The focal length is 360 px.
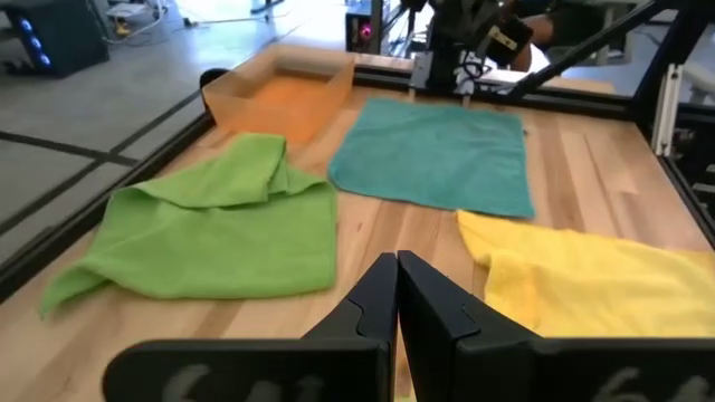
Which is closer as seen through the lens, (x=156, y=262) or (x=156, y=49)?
(x=156, y=262)

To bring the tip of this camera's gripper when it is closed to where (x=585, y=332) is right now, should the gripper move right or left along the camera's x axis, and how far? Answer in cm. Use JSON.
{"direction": "right", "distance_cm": 20.2}

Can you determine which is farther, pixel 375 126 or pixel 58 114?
pixel 58 114

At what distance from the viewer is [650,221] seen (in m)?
0.462

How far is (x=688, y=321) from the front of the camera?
350 mm

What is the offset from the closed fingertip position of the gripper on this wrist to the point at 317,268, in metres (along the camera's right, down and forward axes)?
(-0.057, 0.050, 0.284)

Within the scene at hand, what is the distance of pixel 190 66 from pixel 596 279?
341.4 cm

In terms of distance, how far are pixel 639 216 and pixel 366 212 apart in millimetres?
358

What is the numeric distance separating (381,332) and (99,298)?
406mm

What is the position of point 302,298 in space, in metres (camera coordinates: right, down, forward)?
(-0.059, 0.095, 0.366)

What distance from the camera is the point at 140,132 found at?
2229mm

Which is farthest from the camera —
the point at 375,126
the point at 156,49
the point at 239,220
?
the point at 156,49

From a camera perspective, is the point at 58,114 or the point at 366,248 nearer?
the point at 366,248

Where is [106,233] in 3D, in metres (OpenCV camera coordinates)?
(-0.302, 0.034, 0.426)

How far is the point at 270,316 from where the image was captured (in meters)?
0.349

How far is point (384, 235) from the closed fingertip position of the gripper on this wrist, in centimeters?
32.6

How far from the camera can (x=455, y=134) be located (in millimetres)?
613

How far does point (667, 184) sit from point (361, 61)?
63.6cm

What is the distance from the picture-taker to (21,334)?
330 millimetres

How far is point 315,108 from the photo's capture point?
59.0 cm

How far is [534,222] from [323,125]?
37.1cm

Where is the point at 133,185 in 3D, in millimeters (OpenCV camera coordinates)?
(-288, -24, 455)

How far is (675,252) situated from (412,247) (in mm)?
311

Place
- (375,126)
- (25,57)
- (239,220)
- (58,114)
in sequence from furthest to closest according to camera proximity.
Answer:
1. (25,57)
2. (58,114)
3. (375,126)
4. (239,220)

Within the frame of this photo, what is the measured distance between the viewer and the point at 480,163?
0.548m

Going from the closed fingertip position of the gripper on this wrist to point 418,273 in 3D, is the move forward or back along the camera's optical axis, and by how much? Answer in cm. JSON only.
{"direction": "back", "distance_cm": 2.1}

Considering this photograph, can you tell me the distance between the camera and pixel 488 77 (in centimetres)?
77.4
